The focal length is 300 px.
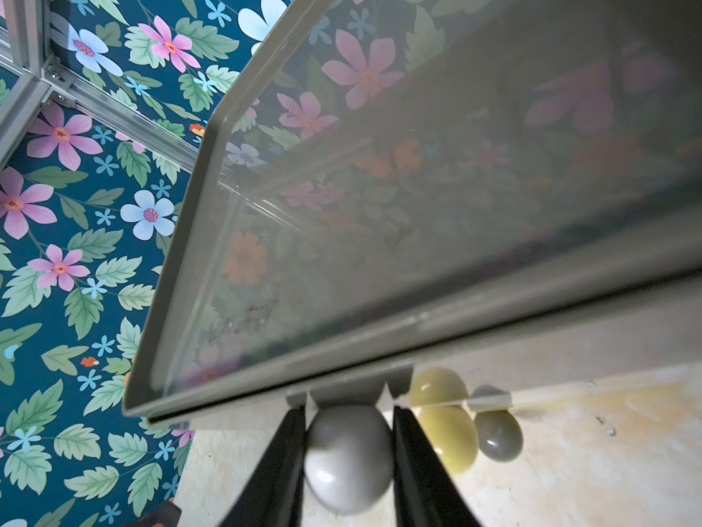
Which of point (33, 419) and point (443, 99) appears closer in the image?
point (443, 99)

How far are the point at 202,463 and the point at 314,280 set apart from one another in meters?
0.54

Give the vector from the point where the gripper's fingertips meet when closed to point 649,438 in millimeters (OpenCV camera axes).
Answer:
(170, 44, 77)

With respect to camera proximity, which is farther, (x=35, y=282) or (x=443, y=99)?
(x=35, y=282)

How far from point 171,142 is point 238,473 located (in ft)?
1.84

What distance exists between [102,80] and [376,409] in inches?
25.25

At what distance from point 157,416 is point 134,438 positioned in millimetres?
583

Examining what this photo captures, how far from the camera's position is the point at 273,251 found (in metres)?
0.10

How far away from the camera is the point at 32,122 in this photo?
17.77 inches

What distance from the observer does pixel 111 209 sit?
525 millimetres

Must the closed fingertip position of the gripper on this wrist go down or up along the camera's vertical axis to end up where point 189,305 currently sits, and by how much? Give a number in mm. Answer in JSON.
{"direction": "up", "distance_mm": 31}

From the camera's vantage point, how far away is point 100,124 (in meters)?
0.51

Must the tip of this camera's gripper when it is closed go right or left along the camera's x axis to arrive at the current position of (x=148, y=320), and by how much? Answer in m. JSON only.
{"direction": "left", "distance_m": 0.098}

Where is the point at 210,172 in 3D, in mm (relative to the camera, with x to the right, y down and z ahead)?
(-88, -53, 180)

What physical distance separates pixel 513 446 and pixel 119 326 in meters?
0.63

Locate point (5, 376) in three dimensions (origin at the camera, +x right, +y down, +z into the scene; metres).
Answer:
(-0.518, 0.157, 0.429)

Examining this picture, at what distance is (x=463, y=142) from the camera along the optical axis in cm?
6.7

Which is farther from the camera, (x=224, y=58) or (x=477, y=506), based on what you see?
(x=224, y=58)

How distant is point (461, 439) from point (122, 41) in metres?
0.56

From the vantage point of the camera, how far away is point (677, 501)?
0.16 meters

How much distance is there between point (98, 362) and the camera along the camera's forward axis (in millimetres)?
506

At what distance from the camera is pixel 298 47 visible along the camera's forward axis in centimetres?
15.8

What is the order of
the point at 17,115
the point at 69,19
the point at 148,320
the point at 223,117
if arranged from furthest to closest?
the point at 17,115 > the point at 69,19 > the point at 223,117 > the point at 148,320

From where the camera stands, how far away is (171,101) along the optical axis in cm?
47.8

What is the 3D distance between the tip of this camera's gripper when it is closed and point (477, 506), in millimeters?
186

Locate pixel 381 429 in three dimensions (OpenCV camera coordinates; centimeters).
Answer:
(0.9, 4.4, 8.5)

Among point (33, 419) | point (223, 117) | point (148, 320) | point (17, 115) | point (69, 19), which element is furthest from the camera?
point (33, 419)
